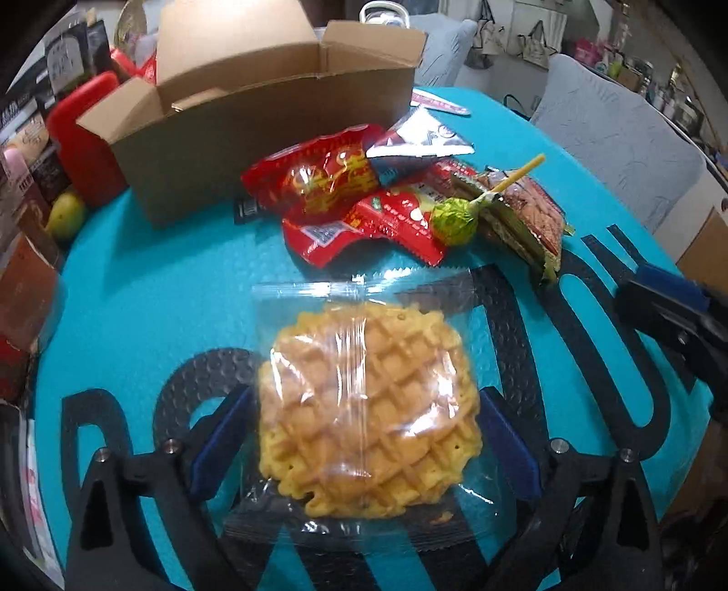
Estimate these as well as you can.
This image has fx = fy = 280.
Input: Taking depth into account, what's the distance between the spot at pixel (577,403) and the spot at pixel (553,251)?
Output: approx. 83 mm
Input: From where this photo was taken, how far away is the spot at pixel (516,442)?
Output: approx. 69 mm
Input: Tell me: the spot at pixel (597,270) or the spot at pixel (229,337), which is nearer the camera?
Output: the spot at pixel (229,337)
Input: Camera-to-spot at pixel (553,251) range?
Output: approx. 118 mm
Input: Does the spot at pixel (577,403) fall at a range of less than 200 mm from the camera? Reply YES or NO.
Output: YES
Input: How far does the spot at pixel (515,363) sit from the spot at pixel (516,442)?
Output: approx. 64 mm
